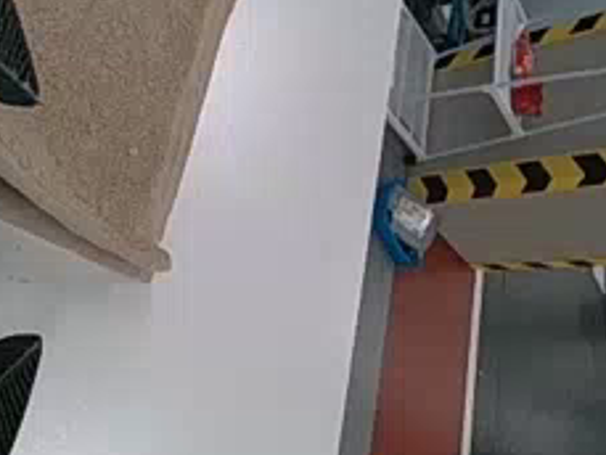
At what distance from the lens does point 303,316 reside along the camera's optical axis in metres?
0.406

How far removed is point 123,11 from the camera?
0.979ft

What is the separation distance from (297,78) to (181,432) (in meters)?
0.264

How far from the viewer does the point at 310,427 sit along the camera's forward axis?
40.0cm

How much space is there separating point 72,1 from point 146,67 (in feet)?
0.167

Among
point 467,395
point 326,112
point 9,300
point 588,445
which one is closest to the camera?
point 9,300

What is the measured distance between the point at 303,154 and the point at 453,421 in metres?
2.540

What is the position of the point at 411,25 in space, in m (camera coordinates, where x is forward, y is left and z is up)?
(2.433, -0.448, 0.850)

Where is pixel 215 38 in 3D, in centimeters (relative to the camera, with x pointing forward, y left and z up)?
(35.5, 5.5, 11.9)

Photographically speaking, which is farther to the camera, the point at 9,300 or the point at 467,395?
the point at 467,395

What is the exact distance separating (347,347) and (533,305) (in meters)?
3.802

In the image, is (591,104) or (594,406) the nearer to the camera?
(591,104)

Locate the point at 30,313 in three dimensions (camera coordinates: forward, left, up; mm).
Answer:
(241, 119, -37)

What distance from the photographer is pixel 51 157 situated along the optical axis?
25.3cm

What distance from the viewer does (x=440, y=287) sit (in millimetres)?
2701

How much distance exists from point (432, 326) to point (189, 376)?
238.7 cm

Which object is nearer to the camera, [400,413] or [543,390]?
[400,413]

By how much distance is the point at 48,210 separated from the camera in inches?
8.98

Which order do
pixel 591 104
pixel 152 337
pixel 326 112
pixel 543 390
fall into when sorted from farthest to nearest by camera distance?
pixel 543 390 → pixel 591 104 → pixel 326 112 → pixel 152 337

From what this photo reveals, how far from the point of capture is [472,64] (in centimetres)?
252.8

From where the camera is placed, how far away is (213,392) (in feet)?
1.077

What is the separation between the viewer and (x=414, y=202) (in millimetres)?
2238

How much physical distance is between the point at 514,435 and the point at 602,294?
10.685ft
